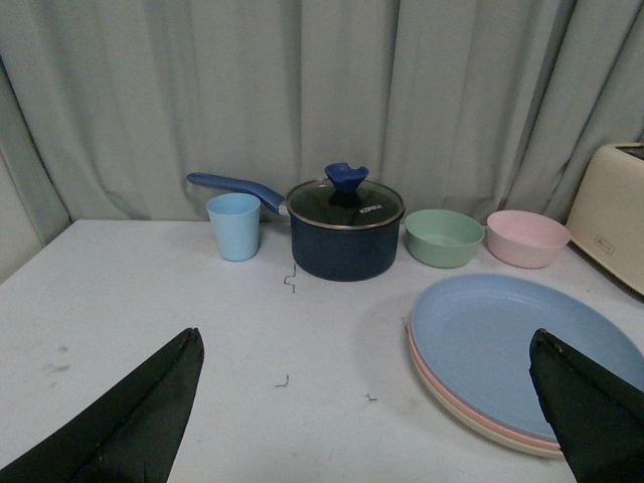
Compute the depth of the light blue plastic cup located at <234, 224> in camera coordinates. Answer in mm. 554 millimetres
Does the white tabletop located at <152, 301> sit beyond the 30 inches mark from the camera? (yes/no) No
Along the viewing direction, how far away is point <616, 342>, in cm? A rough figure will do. 42 centimetres
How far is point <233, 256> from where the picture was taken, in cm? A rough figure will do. 59 centimetres
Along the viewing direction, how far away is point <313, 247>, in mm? 540 millimetres
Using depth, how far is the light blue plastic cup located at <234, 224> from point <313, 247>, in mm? 113 millimetres
